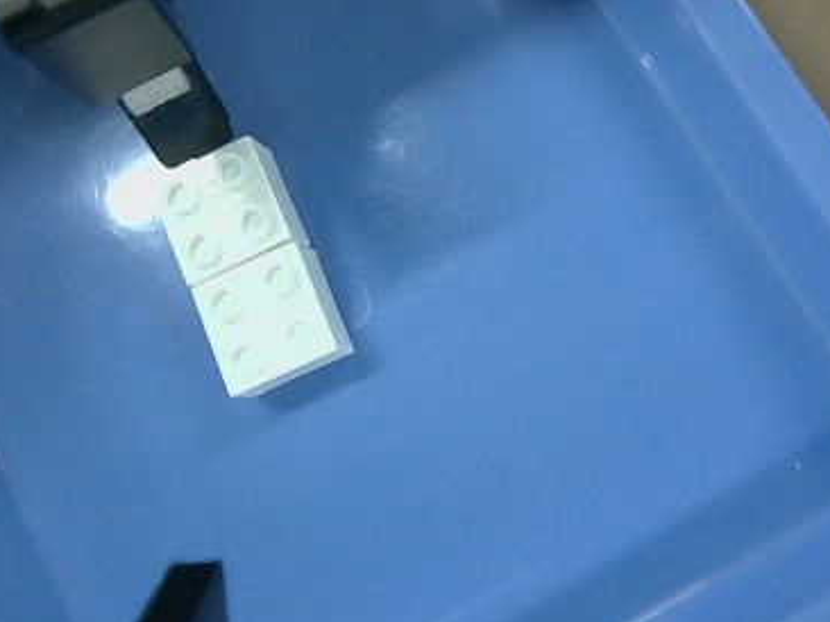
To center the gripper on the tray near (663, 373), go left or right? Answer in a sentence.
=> Aligning the TCP with the tray near (663, 373) requires a shift to the right.
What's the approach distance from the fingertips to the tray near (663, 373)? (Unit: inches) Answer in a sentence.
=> The fingertips would come level with the tray near (663, 373) after a forward move of 5.0 in.
